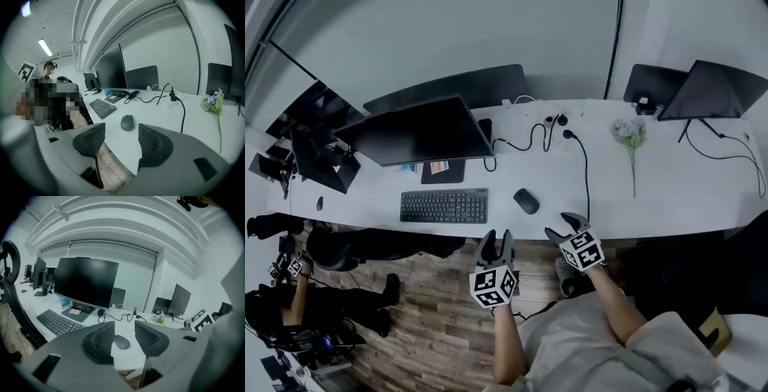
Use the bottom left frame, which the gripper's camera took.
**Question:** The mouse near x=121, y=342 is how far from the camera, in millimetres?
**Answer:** 242 millimetres.

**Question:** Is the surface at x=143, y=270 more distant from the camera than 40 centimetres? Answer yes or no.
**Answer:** Yes.

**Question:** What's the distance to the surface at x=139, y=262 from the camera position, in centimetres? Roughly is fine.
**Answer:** 87 centimetres.

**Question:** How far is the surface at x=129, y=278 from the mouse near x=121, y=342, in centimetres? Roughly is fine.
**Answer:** 83 centimetres.

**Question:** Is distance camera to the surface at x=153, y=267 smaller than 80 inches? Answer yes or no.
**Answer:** Yes.

